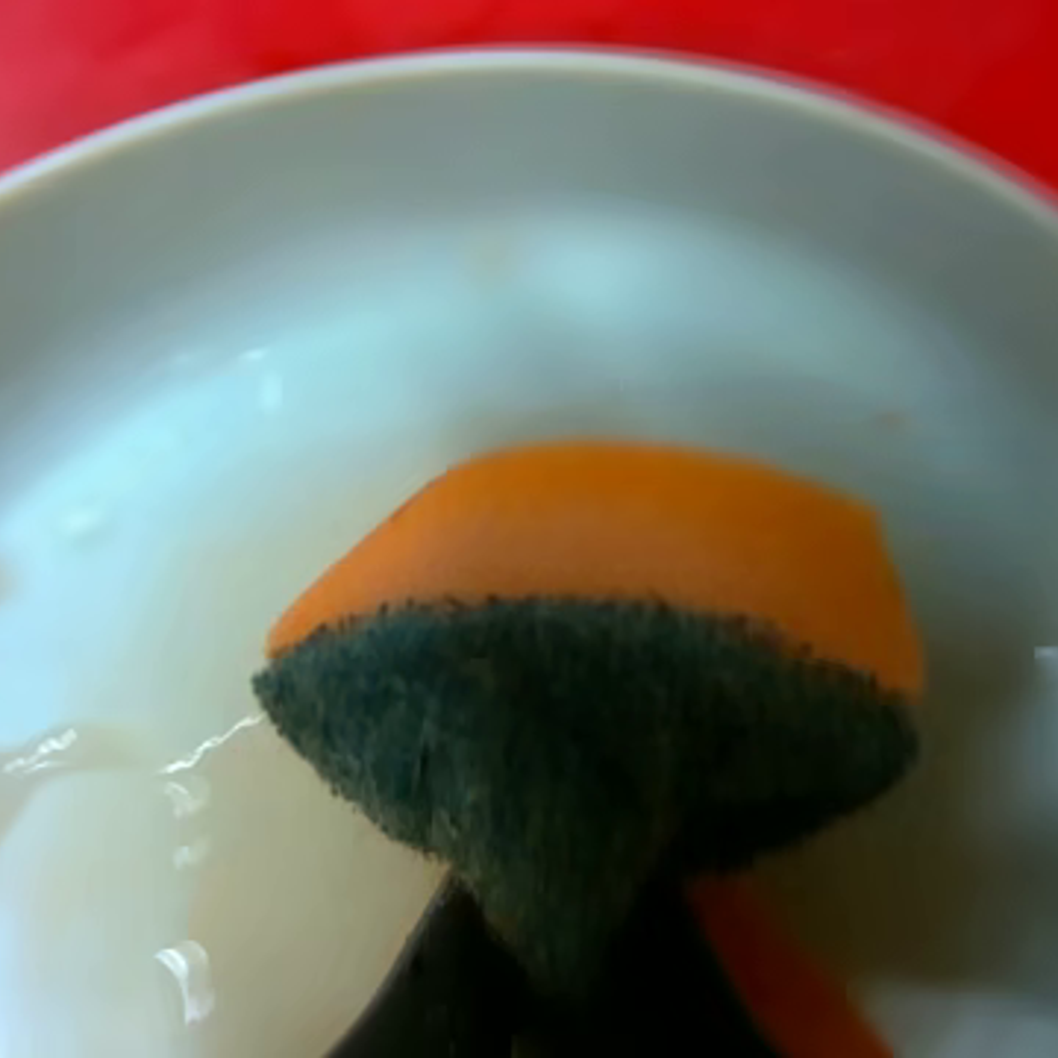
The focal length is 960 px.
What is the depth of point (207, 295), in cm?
9.1
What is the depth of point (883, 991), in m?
0.113
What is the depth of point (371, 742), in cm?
7.5
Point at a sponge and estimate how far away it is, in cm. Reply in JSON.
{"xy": [595, 674], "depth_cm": 7.2}
